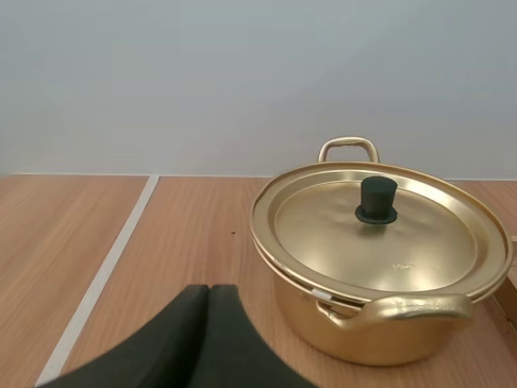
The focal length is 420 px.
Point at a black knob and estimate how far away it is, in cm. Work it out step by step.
Location: (377, 211)
Opposite edges: (376, 176), (376, 223)
Span in the image = 223 - 176 = 47 px
Physical span ~ 3.1 cm
Distance = focal length * physical span / span in the image = 420 * 3.1 / 47 = 27.7 cm
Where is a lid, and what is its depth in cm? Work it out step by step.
Location: (400, 232)
Opposite edges: (272, 180), (486, 292)
Span in the image = sqrt((486 - 272)**2 + (292 - 180)**2) = 242 px
Physical span ~ 16.8 cm
Distance = focal length * physical span / span in the image = 420 * 16.8 / 242 = 29.2 cm
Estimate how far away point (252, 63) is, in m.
0.434
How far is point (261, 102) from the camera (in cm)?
45.6
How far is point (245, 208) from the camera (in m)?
0.440
